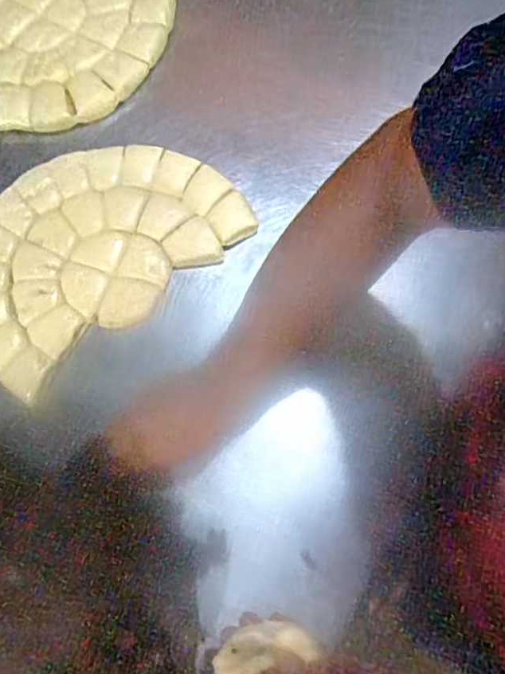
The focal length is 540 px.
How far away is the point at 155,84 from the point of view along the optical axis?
647 millimetres

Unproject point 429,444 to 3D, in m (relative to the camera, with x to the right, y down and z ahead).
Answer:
(0.170, 0.105, 0.530)

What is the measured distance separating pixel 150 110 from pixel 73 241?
0.625 feet

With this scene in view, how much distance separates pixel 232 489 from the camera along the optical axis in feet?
1.799

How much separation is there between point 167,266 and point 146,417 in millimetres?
167

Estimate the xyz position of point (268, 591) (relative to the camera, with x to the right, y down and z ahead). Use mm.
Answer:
(15, 252, 522)

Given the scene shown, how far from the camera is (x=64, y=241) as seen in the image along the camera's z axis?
59.0cm

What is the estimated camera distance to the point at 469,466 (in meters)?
0.519

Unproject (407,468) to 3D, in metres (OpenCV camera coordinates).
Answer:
(0.151, 0.130, 0.535)

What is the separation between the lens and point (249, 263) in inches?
23.63

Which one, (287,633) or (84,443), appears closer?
(287,633)

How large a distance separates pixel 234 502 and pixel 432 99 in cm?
39.6

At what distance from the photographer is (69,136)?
64.3 centimetres

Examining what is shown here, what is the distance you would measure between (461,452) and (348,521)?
0.420 feet

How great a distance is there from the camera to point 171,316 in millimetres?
583

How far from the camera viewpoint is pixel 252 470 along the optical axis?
21.71 inches

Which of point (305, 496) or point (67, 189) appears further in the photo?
point (67, 189)

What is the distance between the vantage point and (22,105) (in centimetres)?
63.9

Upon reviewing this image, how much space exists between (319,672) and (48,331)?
1.334 ft

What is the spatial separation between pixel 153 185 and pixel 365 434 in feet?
1.175

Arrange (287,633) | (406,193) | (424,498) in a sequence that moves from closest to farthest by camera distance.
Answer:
(287,633), (406,193), (424,498)

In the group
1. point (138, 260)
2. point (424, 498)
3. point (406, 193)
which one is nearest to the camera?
point (406, 193)

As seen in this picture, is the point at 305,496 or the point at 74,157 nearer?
the point at 305,496
